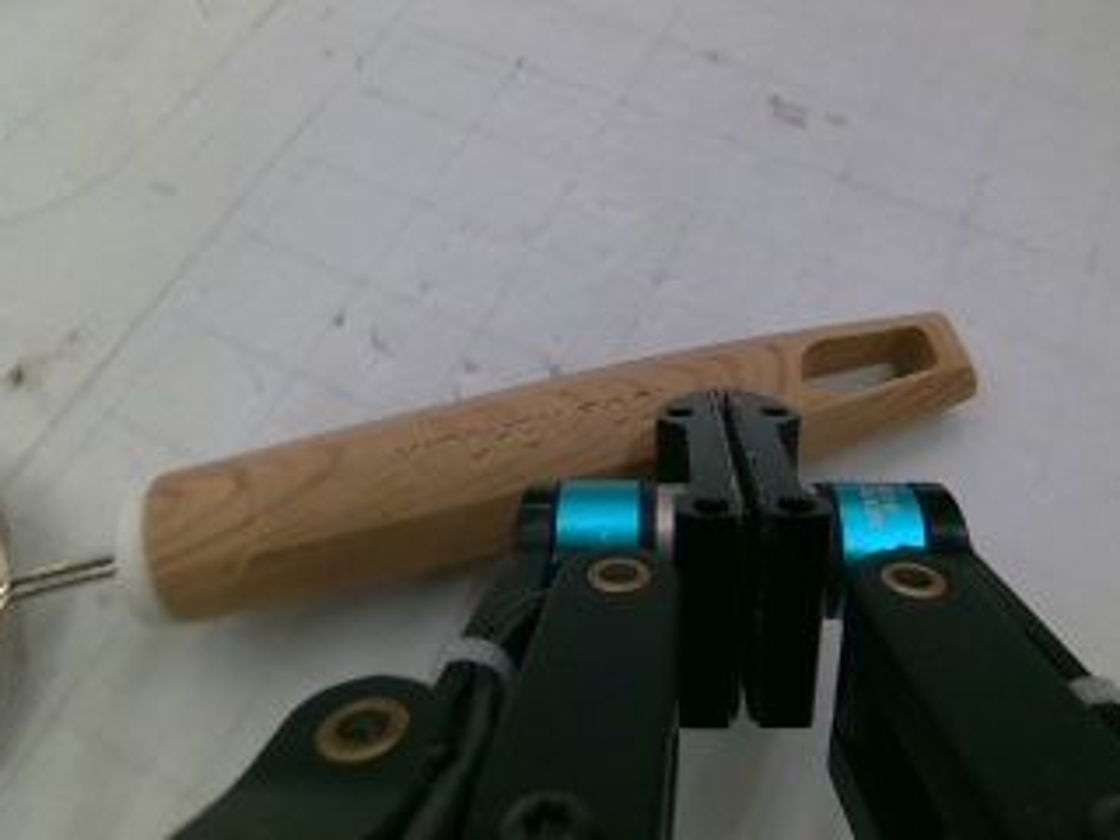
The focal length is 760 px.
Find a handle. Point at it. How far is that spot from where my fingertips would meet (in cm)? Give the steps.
Where the fingertips would meet: at (712, 470), depth ≈ 11.4 cm
Handle: at (341, 509), depth ≈ 9.9 cm
Forward = object depth - fingertip depth = 9.9 - 11.4 = -1.5 cm
Right of the fingertips ≈ -5.0 cm
Down from the fingertips ≈ 0.4 cm
Distance = √(forward² + right² + down²) = √((-1.5)² + (-5.0)² + 0.4²) = 5.2 cm
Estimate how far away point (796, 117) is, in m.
0.153
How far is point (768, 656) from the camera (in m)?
0.074
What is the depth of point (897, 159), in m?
0.149
